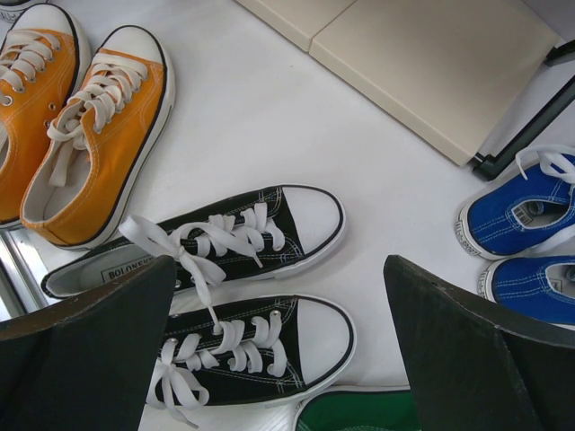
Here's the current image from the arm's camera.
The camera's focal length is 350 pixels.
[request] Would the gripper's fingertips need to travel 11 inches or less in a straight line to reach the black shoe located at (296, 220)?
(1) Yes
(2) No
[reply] (1) Yes
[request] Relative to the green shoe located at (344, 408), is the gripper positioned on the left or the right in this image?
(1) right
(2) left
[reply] (2) left
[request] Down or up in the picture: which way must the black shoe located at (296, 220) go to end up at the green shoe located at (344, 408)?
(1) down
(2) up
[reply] (1) down
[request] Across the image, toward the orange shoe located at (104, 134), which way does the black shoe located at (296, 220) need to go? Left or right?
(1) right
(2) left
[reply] (2) left
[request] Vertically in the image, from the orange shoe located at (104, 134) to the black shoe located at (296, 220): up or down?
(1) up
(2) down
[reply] (2) down
